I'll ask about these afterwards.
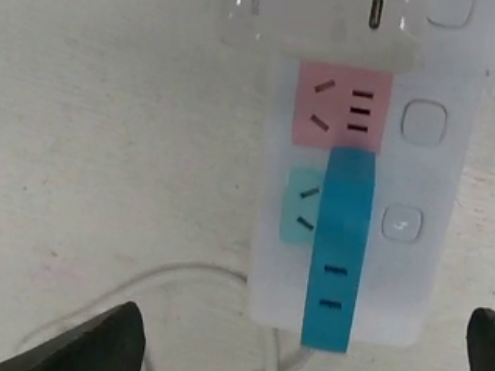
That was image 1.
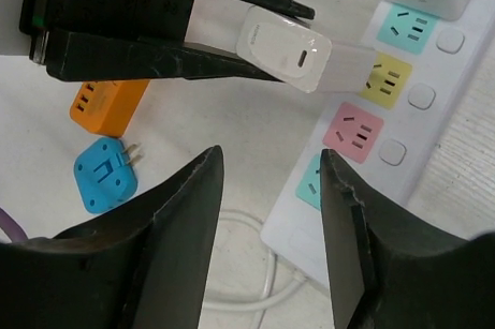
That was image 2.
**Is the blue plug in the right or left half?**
left

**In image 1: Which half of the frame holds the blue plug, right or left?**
right

